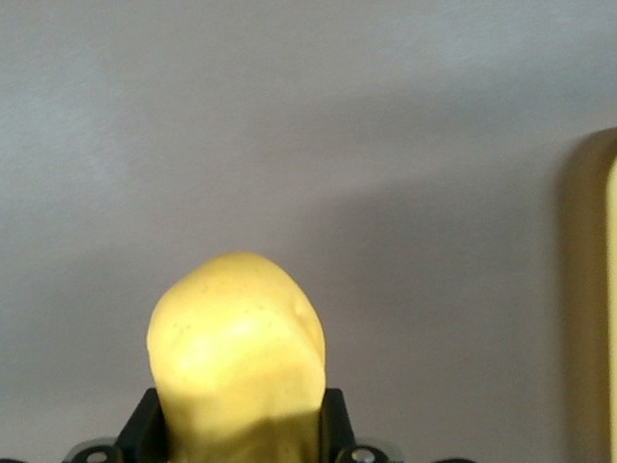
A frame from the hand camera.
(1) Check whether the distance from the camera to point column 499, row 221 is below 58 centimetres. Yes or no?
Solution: Yes
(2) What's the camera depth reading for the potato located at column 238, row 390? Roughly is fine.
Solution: I'd estimate 13 centimetres.
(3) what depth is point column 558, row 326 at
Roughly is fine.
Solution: 34 centimetres or so.
